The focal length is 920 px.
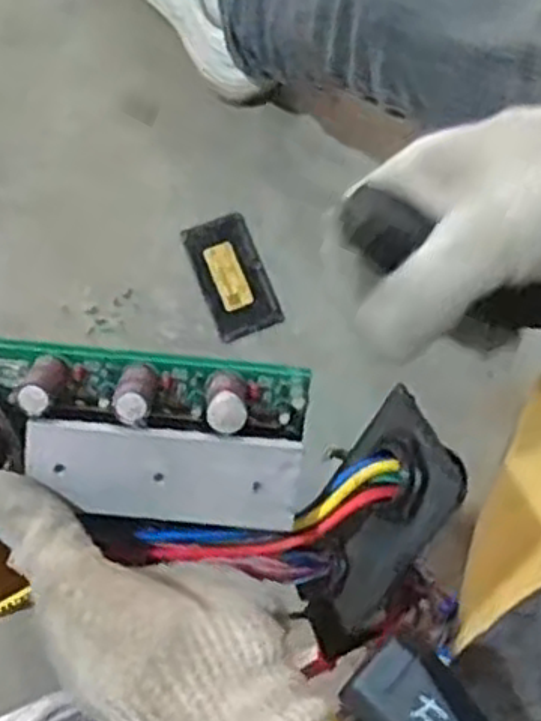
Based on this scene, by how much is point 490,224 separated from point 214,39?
0.589 metres

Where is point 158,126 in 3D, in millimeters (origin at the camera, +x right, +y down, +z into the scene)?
(-110, -230, 884)

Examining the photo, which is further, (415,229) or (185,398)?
(185,398)

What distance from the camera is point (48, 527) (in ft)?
1.152

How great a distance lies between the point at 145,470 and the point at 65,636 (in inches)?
2.72

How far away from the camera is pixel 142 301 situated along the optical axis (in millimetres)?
862

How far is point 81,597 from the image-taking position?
0.334 metres

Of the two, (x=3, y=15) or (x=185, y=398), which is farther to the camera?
(x=3, y=15)

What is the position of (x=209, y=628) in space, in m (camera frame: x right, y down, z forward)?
(-0.022, 0.096, 0.342)

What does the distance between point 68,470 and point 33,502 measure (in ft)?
0.066

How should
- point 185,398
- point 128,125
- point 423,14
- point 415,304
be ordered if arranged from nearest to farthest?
point 415,304, point 185,398, point 423,14, point 128,125

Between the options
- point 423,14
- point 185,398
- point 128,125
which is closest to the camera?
point 185,398

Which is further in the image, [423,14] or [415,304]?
[423,14]

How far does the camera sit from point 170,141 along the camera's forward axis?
0.884 m

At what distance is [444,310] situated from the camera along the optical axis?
1.113 feet

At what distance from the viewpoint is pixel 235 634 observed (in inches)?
13.61

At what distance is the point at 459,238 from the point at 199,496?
145 mm

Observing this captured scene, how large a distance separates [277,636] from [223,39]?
621 mm

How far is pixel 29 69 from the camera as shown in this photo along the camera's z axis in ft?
3.057

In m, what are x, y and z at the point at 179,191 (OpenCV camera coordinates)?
(-0.088, -0.164, 0.878)

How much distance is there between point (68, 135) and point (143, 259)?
16.3cm

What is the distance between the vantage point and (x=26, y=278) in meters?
0.853

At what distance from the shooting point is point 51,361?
1.239 ft
